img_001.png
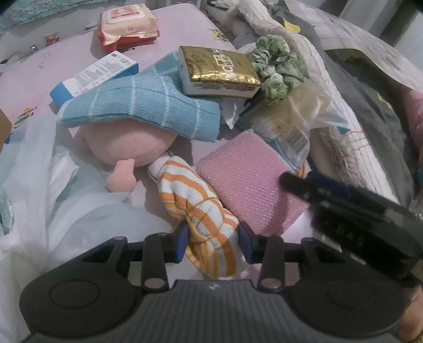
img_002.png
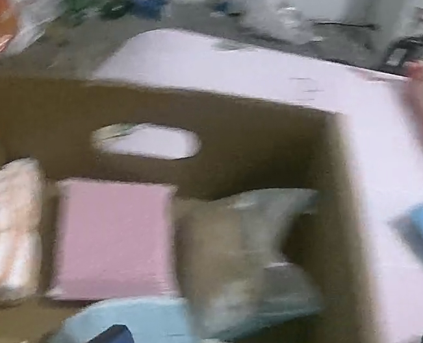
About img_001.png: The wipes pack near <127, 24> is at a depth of 245 mm.
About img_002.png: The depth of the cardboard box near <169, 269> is 361 mm.
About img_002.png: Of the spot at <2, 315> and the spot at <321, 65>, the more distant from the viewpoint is the spot at <321, 65>.
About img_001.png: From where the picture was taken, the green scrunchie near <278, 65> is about 184 mm away.
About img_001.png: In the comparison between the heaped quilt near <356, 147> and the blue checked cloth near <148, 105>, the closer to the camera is the blue checked cloth.
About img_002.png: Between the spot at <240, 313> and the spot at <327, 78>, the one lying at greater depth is the spot at <327, 78>.
